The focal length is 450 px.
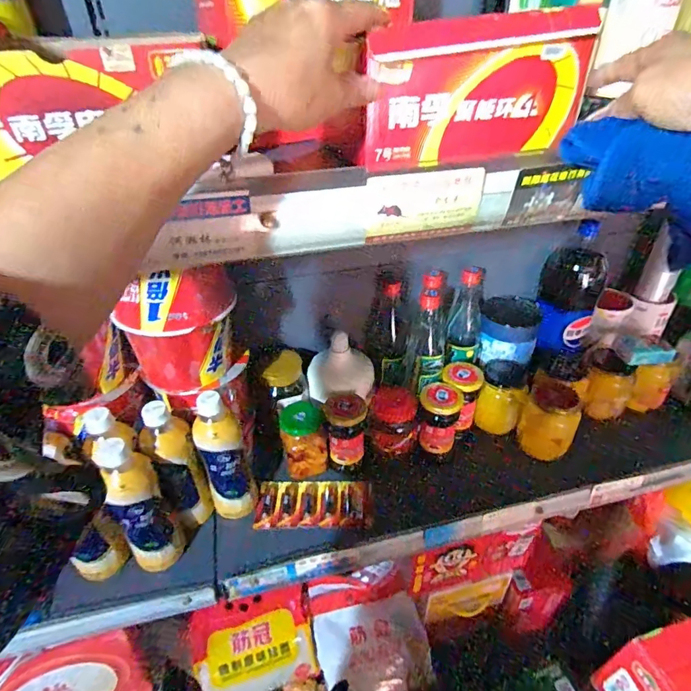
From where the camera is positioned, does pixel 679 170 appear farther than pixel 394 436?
No

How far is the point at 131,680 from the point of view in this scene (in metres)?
0.681

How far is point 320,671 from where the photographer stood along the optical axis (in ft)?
2.811

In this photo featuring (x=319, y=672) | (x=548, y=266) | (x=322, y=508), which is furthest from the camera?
(x=319, y=672)

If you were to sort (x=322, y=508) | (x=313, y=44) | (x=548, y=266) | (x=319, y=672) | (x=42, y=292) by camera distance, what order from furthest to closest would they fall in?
1. (x=319, y=672)
2. (x=548, y=266)
3. (x=322, y=508)
4. (x=313, y=44)
5. (x=42, y=292)

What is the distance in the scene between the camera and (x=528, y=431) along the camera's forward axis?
705 mm

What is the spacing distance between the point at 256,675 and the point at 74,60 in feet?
3.112

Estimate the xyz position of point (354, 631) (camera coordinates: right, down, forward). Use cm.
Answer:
(1.8, 56.9, 89.2)

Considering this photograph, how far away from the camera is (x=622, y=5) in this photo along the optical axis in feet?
1.420

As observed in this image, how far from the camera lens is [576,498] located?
676 mm

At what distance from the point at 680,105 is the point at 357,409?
0.498 metres

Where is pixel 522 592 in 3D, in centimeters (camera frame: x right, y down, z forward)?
(35.5, 49.3, 89.6)

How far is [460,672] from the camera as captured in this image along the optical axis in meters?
0.842

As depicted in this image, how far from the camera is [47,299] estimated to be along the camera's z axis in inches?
6.70

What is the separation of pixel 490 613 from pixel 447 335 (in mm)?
578

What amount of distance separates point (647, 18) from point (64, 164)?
0.531 metres

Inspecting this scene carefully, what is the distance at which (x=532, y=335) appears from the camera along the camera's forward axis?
2.446ft

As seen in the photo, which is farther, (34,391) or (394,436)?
(394,436)

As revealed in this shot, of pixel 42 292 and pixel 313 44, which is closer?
pixel 42 292

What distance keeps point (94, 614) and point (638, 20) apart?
2.815 ft

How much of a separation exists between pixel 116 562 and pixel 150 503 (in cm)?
11.3

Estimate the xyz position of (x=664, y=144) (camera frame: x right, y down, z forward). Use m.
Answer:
(0.199, -0.126, 0.279)

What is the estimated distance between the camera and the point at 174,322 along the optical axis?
0.478 m
